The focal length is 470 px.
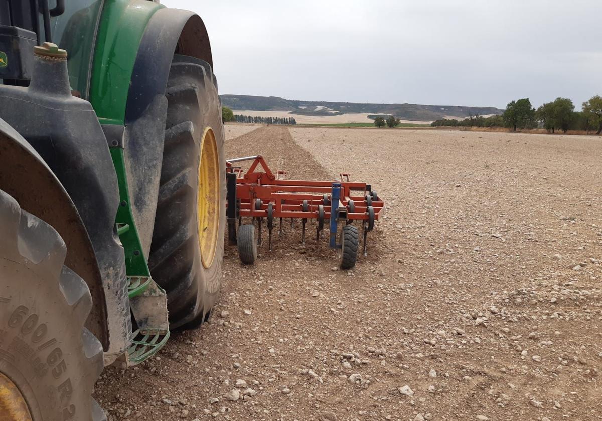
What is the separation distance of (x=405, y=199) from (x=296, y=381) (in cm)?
540

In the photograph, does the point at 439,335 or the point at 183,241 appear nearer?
the point at 183,241

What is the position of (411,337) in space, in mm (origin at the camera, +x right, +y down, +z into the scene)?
(761, 871, 3215)

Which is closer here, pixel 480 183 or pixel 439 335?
pixel 439 335

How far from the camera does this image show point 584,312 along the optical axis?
11.7ft

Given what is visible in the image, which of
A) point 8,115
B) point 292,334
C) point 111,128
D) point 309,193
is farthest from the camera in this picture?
point 309,193

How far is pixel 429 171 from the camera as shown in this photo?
11.8m

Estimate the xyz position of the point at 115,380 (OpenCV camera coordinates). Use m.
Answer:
(-1.00, 0.92, 2.52)

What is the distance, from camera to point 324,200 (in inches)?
187

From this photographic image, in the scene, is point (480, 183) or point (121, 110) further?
point (480, 183)

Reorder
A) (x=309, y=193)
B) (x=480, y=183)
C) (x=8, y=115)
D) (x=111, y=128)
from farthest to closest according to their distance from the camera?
1. (x=480, y=183)
2. (x=309, y=193)
3. (x=111, y=128)
4. (x=8, y=115)

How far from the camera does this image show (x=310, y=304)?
3615 millimetres

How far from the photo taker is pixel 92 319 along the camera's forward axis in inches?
63.9

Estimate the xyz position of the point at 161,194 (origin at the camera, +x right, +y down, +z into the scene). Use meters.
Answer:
(-0.72, -0.08, 2.42)

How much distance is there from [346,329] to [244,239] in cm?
141

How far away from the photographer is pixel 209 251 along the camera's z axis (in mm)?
3422

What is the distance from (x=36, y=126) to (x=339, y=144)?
20753mm

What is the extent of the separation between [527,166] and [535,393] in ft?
38.1

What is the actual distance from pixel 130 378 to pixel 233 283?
1.46m

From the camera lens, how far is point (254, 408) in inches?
95.5

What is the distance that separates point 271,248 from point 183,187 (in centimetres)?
241

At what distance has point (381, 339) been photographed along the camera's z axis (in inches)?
125

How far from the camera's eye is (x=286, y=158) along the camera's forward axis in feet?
47.9
